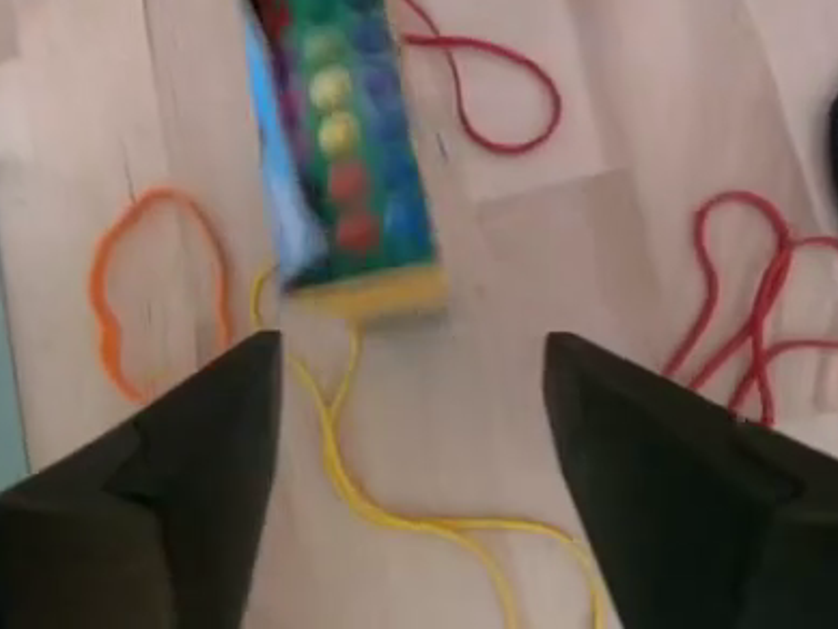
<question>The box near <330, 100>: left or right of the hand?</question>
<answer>left</answer>
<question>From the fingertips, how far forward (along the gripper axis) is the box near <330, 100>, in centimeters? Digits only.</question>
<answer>2.8</answer>
